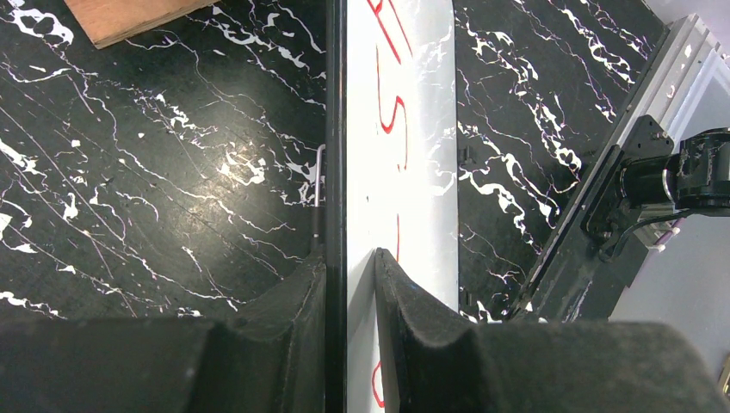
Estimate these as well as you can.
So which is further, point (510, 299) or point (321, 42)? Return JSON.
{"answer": "point (510, 299)"}
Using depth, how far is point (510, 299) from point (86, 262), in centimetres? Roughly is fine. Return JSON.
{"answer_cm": 42}
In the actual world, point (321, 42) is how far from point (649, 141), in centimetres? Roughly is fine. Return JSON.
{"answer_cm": 46}
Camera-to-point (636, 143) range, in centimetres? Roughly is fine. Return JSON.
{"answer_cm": 49}
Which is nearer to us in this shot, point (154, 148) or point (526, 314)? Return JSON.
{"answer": "point (154, 148)"}
